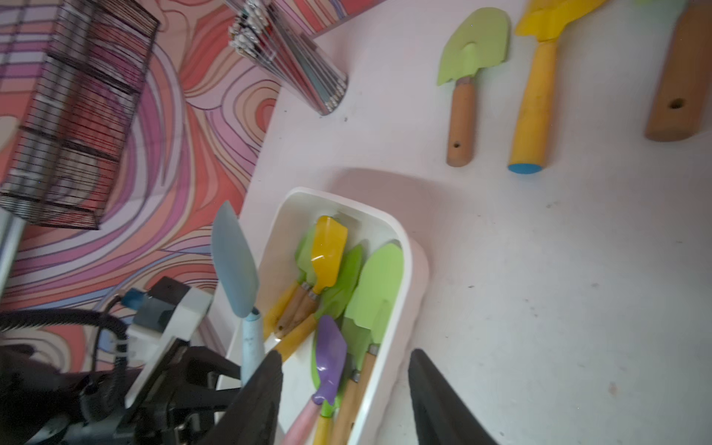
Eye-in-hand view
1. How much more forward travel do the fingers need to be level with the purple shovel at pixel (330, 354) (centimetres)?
The purple shovel at pixel (330, 354) is 13.9 centimetres ahead.
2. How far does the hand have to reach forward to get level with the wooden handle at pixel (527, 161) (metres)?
0.145 metres from the fingertips.
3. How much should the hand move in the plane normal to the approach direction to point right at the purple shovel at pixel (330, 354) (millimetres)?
In the gripper frame, pointing the fingers straight at the purple shovel at pixel (330, 354) calls for a shift of 18 millimetres left and 179 millimetres down.
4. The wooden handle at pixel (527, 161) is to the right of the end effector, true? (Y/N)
Y
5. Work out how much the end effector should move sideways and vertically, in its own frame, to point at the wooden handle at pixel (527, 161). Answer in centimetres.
The in-plane displacement from the gripper axis to the wooden handle at pixel (527, 161) amounts to 15.2 centimetres right and 3.8 centimetres up.
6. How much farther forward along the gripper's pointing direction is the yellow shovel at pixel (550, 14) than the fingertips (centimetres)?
It's 20.7 centimetres.
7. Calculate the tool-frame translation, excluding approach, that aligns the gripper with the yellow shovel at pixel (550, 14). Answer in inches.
In gripper coordinates, pointing the fingers straight at the yellow shovel at pixel (550, 14) calls for a shift of 7.0 inches right and 5.6 inches up.
